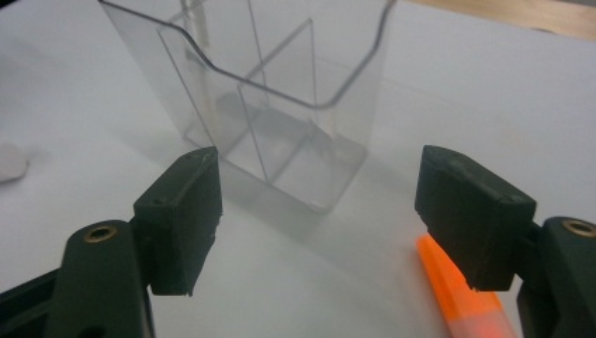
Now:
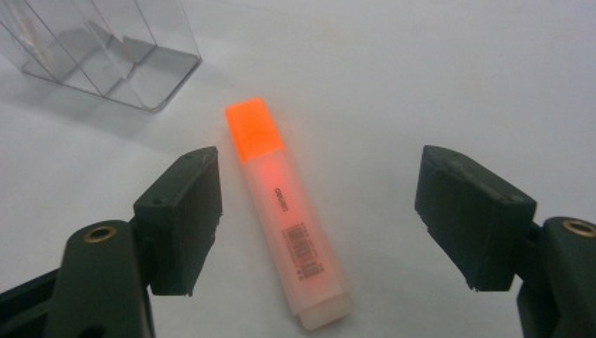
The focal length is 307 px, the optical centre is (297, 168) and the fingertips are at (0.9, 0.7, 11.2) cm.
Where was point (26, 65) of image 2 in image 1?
[189, 131]
